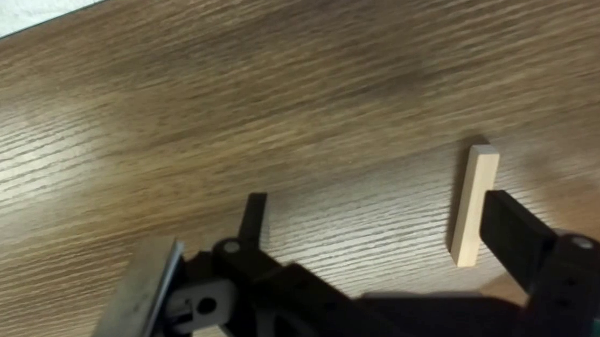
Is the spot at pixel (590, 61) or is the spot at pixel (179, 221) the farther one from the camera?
the spot at pixel (179, 221)
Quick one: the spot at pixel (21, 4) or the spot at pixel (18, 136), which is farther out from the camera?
the spot at pixel (21, 4)
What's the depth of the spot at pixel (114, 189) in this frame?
around 0.201 m
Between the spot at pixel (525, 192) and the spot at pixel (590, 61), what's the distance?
around 0.069 m
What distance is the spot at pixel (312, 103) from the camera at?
around 0.179 m
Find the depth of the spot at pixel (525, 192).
around 0.204 m
